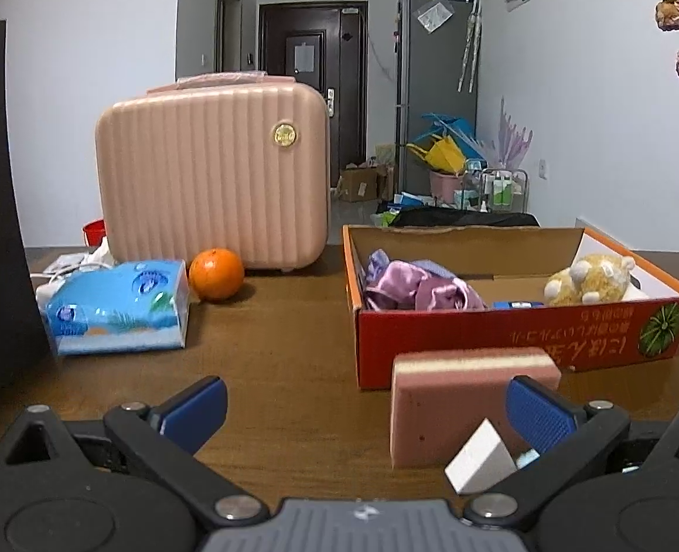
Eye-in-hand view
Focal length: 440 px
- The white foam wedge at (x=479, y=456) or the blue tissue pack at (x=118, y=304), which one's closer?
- The white foam wedge.
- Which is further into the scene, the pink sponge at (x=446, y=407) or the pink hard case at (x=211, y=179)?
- The pink hard case.
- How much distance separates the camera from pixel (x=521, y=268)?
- Around 53 cm.
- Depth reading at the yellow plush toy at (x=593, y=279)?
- Around 35 cm.
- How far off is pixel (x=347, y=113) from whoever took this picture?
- Around 454 cm.
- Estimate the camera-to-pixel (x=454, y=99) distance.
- Around 281 cm.
